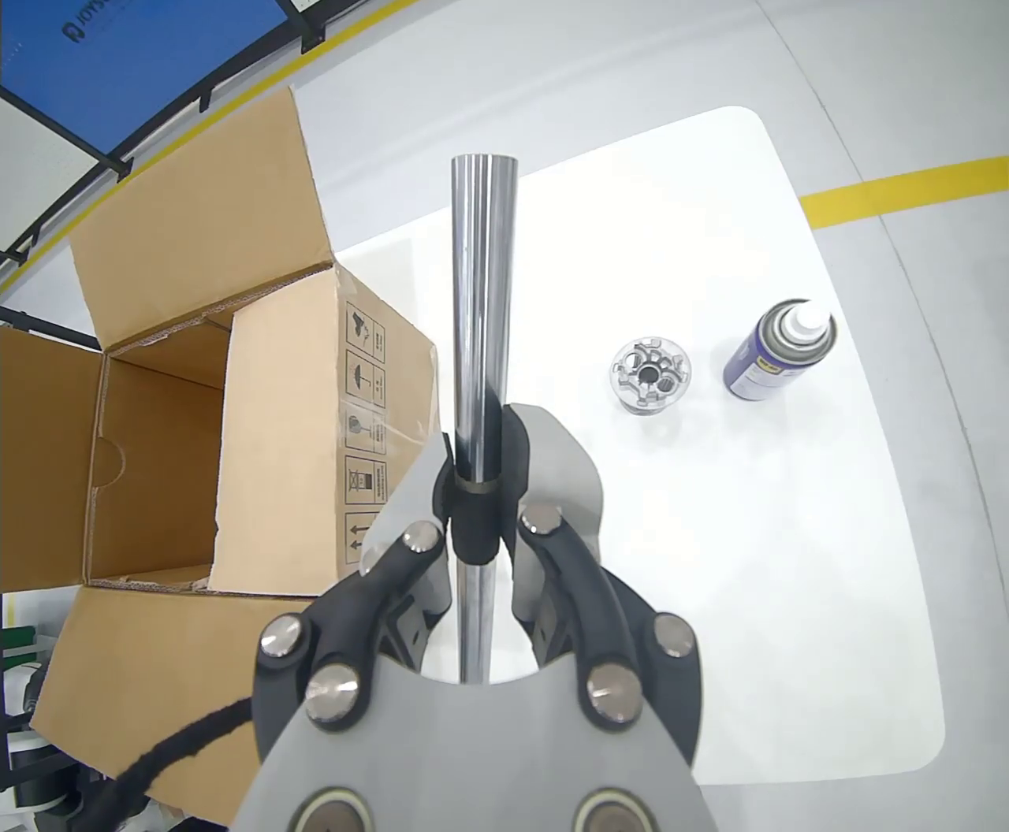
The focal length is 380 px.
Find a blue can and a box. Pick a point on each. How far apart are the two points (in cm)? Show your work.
Blue can: pixel (793, 336), depth ≈ 22.6 cm
Box: pixel (110, 443), depth ≈ 35.2 cm
Offset in the image plane ≈ 55.8 cm
Depth offset = 35.2 - 22.6 = 12.6 cm
Distance = sqrt(offset in the image plane^2 + depth offset^2) = sqrt(55.8^2 + 12.6^2) = 57.2 cm
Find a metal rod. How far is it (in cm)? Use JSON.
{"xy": [485, 183], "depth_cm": 8.5}
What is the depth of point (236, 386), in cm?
29.2
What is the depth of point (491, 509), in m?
0.12
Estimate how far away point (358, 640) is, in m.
0.07
